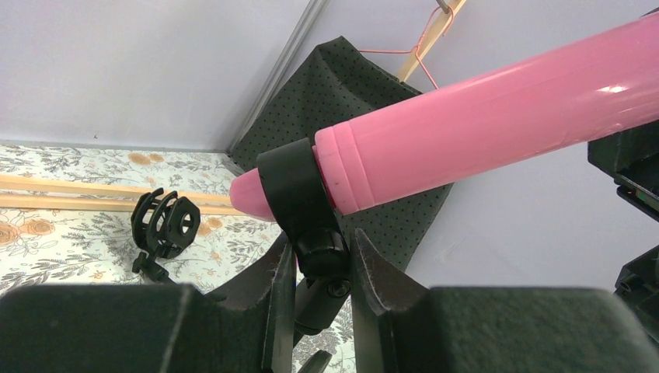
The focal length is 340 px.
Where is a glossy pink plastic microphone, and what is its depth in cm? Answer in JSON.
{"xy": [577, 93], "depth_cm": 10.9}
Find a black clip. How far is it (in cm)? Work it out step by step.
Pixel: (163, 236)
Edge pixels: (143, 272), (177, 194)
Size in the image = √((177 - 143)² + (272 - 194)²) = 85 px
Actual size ≈ 11.3 cm
Depth = focal length × actual size / size in the image = 340 × 11.3 / 85 = 45.2 cm
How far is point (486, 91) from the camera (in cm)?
11.6
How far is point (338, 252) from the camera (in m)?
0.123
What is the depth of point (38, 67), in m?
0.489
